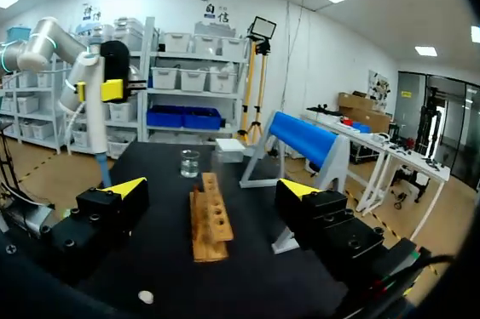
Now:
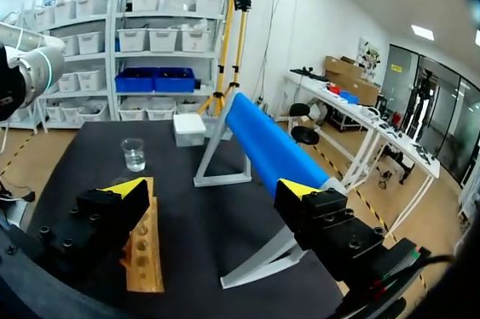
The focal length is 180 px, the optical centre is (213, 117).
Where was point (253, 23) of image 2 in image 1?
[272, 66]
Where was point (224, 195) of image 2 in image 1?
[265, 193]
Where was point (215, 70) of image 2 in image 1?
[239, 110]
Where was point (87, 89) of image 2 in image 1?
[117, 120]
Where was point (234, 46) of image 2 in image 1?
[256, 87]
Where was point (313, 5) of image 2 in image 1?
[324, 44]
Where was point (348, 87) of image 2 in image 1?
[360, 119]
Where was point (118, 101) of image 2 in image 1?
[147, 134]
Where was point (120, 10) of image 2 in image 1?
[153, 49]
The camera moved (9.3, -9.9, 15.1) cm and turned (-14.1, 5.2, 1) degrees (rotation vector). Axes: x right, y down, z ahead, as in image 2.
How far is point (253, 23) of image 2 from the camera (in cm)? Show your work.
Same point in image 1: (272, 66)
Lens distortion: too large to triangulate
Depth by eye ≈ 224.3 cm
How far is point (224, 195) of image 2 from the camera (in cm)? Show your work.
Same point in image 1: (265, 193)
Lens distortion: too large to triangulate
Depth by eye ≈ 44.5 cm
